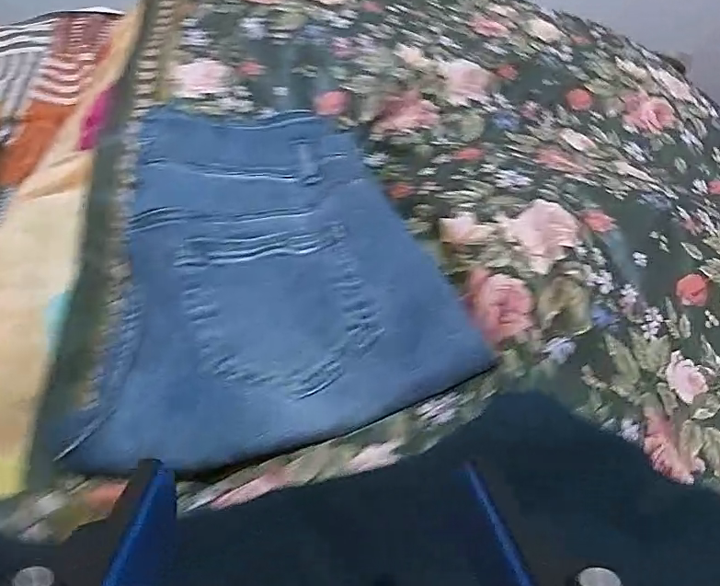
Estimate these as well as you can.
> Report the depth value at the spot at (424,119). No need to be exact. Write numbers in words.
Fifty-three centimetres.
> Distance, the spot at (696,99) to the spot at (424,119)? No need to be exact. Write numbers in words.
Thirty-three centimetres.
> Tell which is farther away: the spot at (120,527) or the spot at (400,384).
The spot at (400,384).
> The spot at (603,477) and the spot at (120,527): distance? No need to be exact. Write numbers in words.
Twenty-one centimetres.
